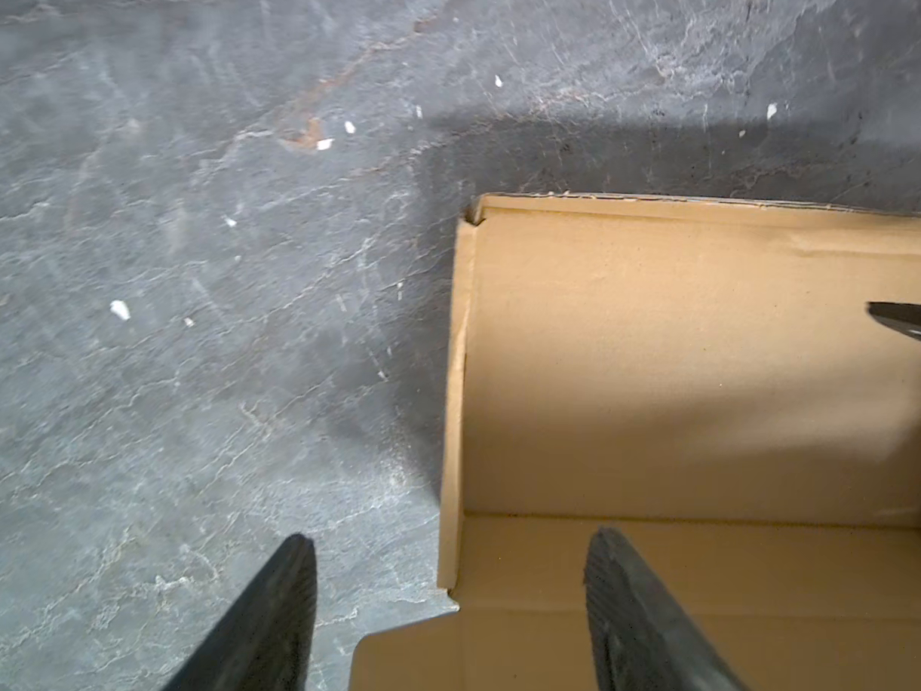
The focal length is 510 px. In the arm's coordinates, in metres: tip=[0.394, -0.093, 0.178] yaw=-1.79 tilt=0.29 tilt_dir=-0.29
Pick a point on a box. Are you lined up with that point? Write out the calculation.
Box: pixel (832, 481)
Spot straight below the gripper: (438, 320)
Gap right in the image ≈ 0.222 m
Gap up in the image ≈ -0.090 m
Image right, in the arm's axes = (cos(yaw), sin(yaw)) = (cos(-1.79), sin(-1.79)) = (-0.217, -0.976)
Image up, in the arm's axes = (-sin(yaw), cos(yaw)) = (0.976, -0.217)
Move = gap right * image right + gap up * image up = 0.222 * (-0.217, -0.976) + (-0.090) * (0.976, -0.217) = (-0.136, -0.197) m
Goal = tip + move = (0.394, -0.093) + (-0.136, -0.197) = (0.258, -0.290) m
Length of the move = sqrt((-0.136)^2 + (-0.197)^2) = 0.239 m
Lined up (within 0.02 m)? 0.239 >= 0.02, so no
